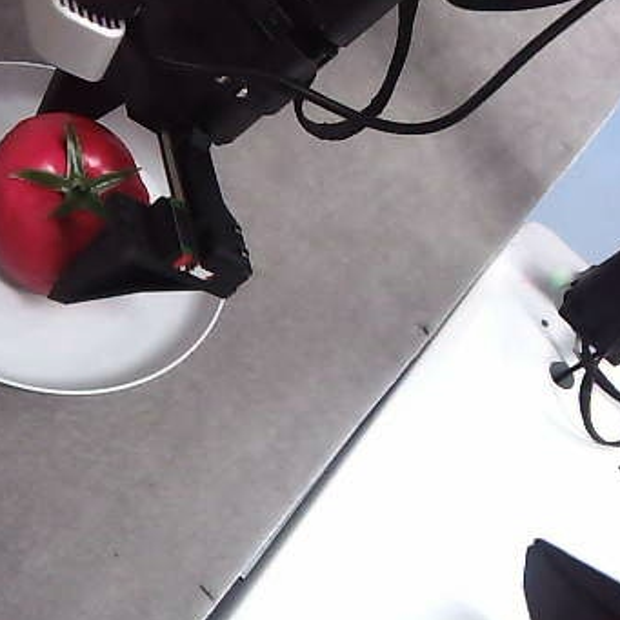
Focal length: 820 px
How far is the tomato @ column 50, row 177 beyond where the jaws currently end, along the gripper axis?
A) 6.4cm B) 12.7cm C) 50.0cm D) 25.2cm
D) 25.2cm
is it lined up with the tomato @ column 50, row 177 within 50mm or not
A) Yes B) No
B) No
